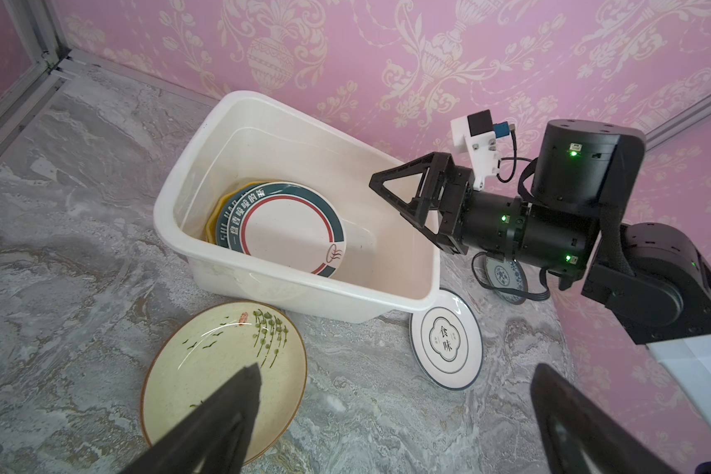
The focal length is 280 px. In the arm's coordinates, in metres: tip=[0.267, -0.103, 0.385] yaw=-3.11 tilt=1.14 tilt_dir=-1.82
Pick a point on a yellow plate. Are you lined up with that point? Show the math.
Yellow plate: at (212, 224)
Going straight down, the gripper lands at: (244, 415)
Gap right in the picture ~ -0.105 m
Gap up in the picture ~ 0.215 m
Picture right, in the arm's axes = (cos(yaw), sin(yaw)) = (cos(-3.11), sin(-3.11)) = (-1.000, -0.032)
Picture up, in the arm's axes = (-sin(yaw), cos(yaw)) = (0.032, -1.000)
Move = gap right * picture right + gap up * picture up = -0.105 * (-1.000, -0.032) + 0.215 * (0.032, -1.000) = (0.112, -0.212) m
Goal = tip + move = (0.267, -0.103) + (0.112, -0.212) = (0.379, -0.315) m
Distance to move = sqrt(0.112**2 + (-0.212)**2) = 0.240 m
Lined up (within 0.02 m)? 0.240 >= 0.02, so no
